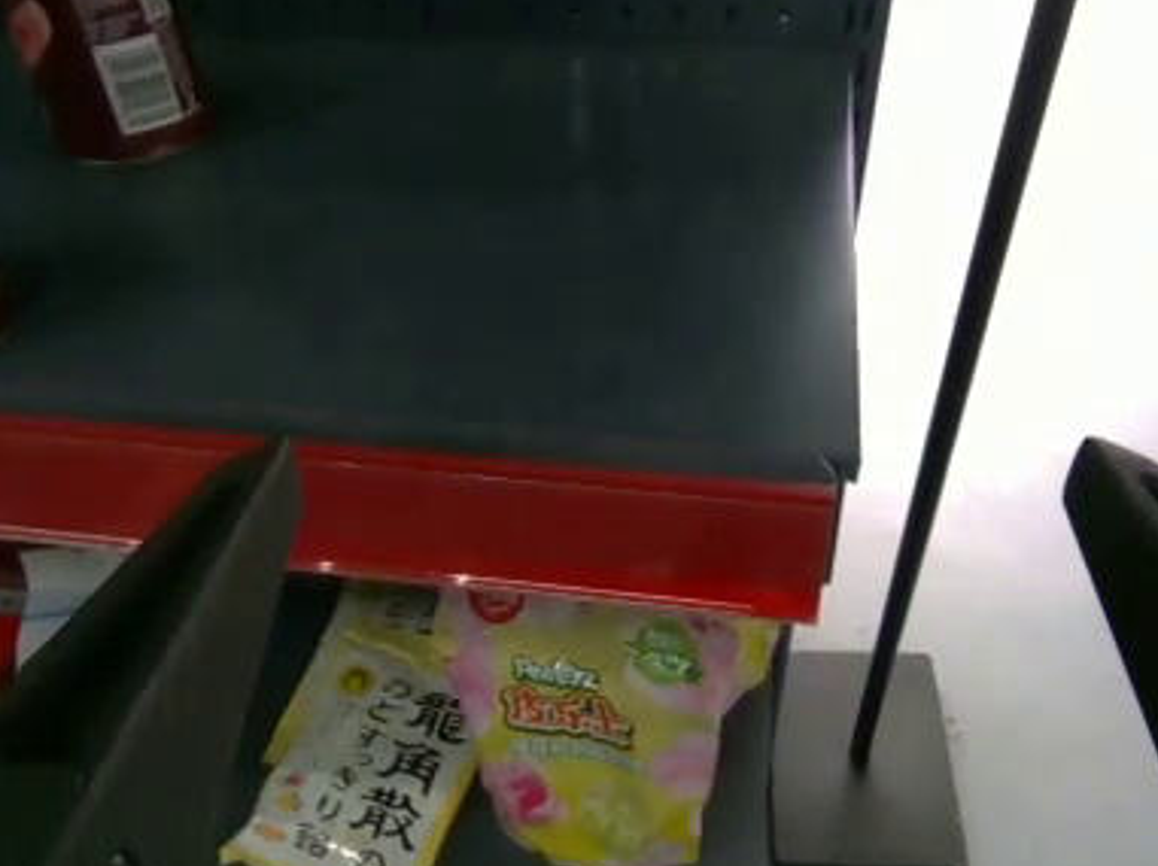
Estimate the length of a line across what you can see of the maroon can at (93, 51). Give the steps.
Physical span ≈ 5.7 cm
Edge pixels: (29, 72), (174, 27)
Apparent span = √((174 - 29)² + (72 - 27)²) = 152 px
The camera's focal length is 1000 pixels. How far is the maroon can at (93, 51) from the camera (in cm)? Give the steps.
Distance = focal length × physical span / apparent span = 1000 × 5.7 / 152 = 37.5 cm
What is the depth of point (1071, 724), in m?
1.295
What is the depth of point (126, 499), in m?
0.297
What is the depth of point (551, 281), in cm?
33.3
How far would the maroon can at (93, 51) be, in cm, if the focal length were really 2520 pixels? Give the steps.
Distance = focal length × physical span / apparent span = 2520 × 5.7 / 152 = 94.5 cm
